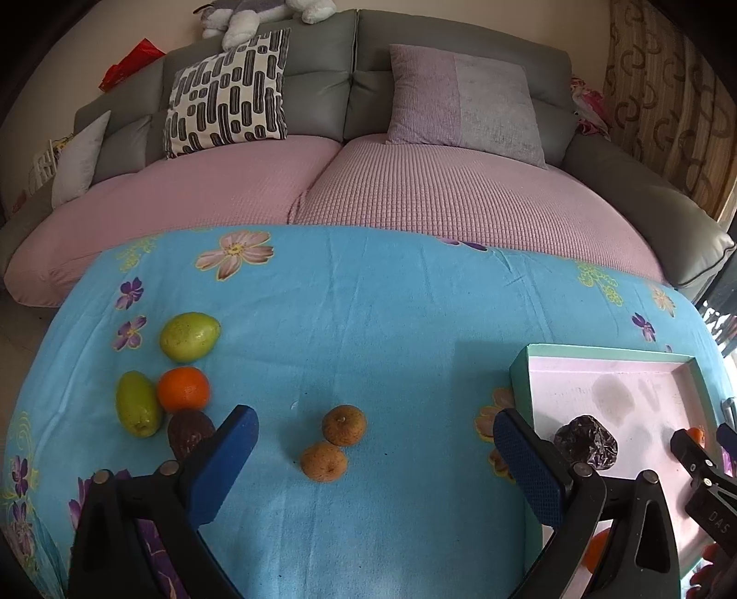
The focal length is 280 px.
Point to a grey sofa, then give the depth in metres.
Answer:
[350, 83], 0.633 metres

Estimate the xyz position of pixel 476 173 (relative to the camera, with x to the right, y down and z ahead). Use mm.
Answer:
(188, -275, 437)

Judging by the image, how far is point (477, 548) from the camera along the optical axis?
0.119 m

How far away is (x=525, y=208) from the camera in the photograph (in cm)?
37.4

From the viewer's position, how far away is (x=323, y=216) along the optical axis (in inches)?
14.48

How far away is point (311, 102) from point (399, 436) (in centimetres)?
87.2

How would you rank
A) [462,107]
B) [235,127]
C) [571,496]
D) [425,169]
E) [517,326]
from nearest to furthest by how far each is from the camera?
[571,496]
[517,326]
[425,169]
[462,107]
[235,127]

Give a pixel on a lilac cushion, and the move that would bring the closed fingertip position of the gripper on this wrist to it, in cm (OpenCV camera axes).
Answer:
(465, 110), offset (21.3, -53.0, 36.0)

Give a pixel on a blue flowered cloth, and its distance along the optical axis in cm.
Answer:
(368, 331), 21.7 cm

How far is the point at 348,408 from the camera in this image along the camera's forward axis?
160 mm

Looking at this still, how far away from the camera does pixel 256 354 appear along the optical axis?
0.199 meters

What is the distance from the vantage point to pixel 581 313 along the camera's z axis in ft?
0.786

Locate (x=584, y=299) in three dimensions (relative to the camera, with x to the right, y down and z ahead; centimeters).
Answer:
(23.8, -2.9, 25.4)

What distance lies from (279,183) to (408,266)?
0.320 meters

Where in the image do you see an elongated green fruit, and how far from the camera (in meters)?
(137, 410), 0.137 meters

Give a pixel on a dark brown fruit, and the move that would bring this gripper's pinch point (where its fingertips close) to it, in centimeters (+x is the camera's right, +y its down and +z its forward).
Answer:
(189,433), offset (-10.9, 3.0, 0.3)

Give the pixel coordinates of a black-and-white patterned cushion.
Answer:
(228,92)

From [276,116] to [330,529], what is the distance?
81.9cm

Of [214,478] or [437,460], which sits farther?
[437,460]

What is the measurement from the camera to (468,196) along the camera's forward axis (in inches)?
14.97

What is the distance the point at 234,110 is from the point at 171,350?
688 mm

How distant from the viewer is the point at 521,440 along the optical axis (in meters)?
0.081

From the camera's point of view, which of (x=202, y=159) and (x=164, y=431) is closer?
(x=164, y=431)
